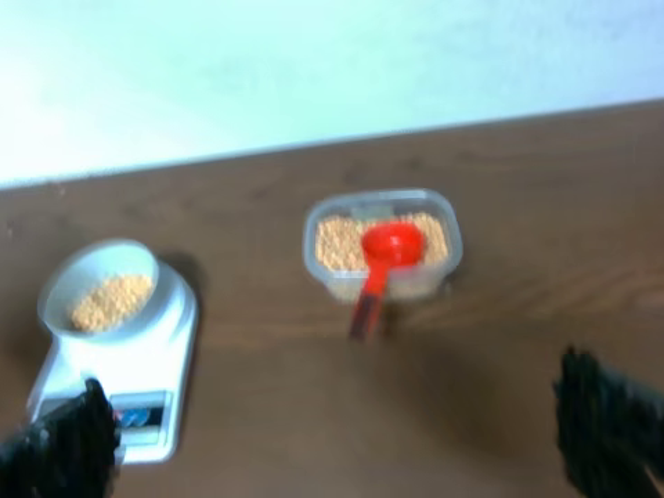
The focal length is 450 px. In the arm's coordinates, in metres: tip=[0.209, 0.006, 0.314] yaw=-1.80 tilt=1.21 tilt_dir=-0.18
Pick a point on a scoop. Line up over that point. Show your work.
Scoop: at (393, 241)
Where the gripper would land: below the picture
Error right in the picture ≈ 0.045 m
Error up in the picture ≈ 0.291 m
Picture right, in the arm's axes = (cos(yaw), sin(yaw)) = (cos(-1.80), sin(-1.80)) = (-0.227, -0.974)
Picture up, in the arm's axes = (-sin(yaw), cos(yaw)) = (0.974, -0.227)
Move = error right × picture right + error up × picture up = 0.045 × (-0.227, -0.974) + 0.291 × (0.974, -0.227) = (0.273, -0.110) m
Goal = tip + move = (0.209, 0.006) + (0.273, -0.110) = (0.482, -0.104) m
Distance to move = √(0.273² + (-0.110)²) = 0.294 m
Already lined up (within 0.02 m)? 0.294 ≥ 0.02, so no
